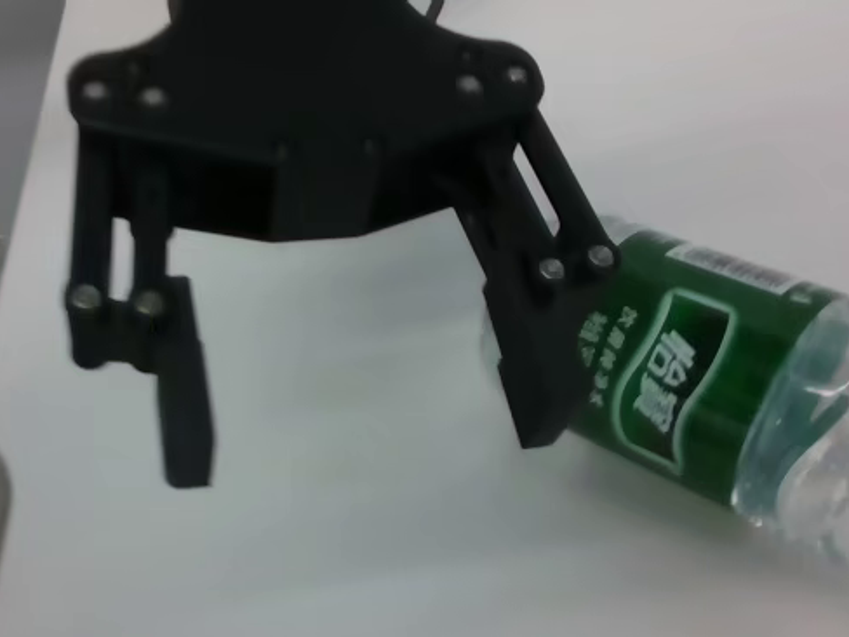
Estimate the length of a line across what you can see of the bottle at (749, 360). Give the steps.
Physical size ≈ 5.7 cm
Edges: (705, 495), (779, 272)
Apparent size = √((779 − 705)² + (495 − 272)²) = 235 px
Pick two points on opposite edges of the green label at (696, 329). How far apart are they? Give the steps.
Physical size ≈ 5.6 cm
Edges: (646, 465), (724, 254)
Apparent size = √((724 − 646)² + (465 − 254)²) = 225 px
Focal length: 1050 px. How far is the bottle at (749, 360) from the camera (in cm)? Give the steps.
Distance from the camera = focal length × physical size ÷ apparent size = 1050 × 5.7 ÷ 235 = 25.5 cm
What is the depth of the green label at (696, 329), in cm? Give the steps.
Distance from the camera = focal length × physical size ÷ apparent size = 1050 × 5.6 ÷ 225 = 26.1 cm
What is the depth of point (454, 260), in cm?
38.0
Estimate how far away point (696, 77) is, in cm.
41.2
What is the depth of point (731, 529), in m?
0.28
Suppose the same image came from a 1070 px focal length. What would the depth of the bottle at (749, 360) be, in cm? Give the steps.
Distance from the camera = focal length × physical size ÷ apparent size = 1070 × 5.7 ÷ 235 = 26.0 cm
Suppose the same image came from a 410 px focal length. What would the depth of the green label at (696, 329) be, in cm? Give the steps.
Distance from the camera = focal length × physical size ÷ apparent size = 410 × 5.6 ÷ 225 = 10.2 cm
